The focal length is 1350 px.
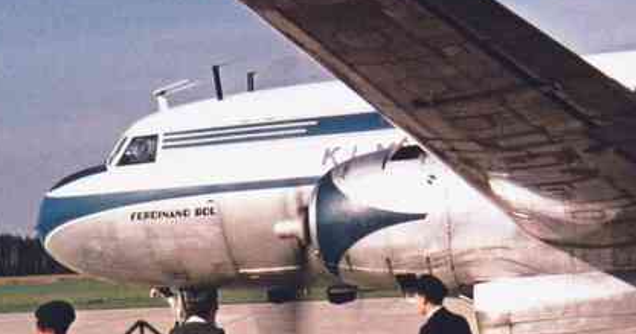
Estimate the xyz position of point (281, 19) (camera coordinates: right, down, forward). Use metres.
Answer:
(-0.25, -1.03, 9.40)

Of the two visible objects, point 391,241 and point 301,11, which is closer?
point 301,11

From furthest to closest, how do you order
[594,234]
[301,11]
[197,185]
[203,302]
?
[197,185], [594,234], [203,302], [301,11]

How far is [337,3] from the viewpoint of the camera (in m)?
9.07

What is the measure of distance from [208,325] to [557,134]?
336cm

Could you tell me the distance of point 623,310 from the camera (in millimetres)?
13241

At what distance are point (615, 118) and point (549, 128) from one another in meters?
0.62

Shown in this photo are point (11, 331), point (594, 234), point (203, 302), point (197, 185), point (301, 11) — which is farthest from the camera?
point (11, 331)

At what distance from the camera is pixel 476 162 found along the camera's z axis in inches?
489

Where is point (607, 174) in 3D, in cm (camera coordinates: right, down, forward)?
(261, 7, 1206)

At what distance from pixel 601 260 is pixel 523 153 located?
2.20 m

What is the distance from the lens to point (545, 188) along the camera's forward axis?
12.6 m

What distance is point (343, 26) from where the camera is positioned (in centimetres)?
954

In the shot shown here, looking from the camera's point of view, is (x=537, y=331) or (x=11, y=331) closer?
(x=537, y=331)

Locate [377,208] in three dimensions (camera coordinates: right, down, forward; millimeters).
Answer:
(646, 447, 14618)

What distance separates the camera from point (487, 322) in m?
13.6

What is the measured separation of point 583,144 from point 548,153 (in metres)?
0.41

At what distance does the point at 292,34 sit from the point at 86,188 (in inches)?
356

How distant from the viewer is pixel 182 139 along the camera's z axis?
705 inches

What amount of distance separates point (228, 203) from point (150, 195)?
1.27 meters

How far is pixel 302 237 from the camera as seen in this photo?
52.4ft

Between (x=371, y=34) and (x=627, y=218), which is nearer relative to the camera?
(x=371, y=34)

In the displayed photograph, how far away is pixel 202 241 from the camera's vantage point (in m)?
17.0
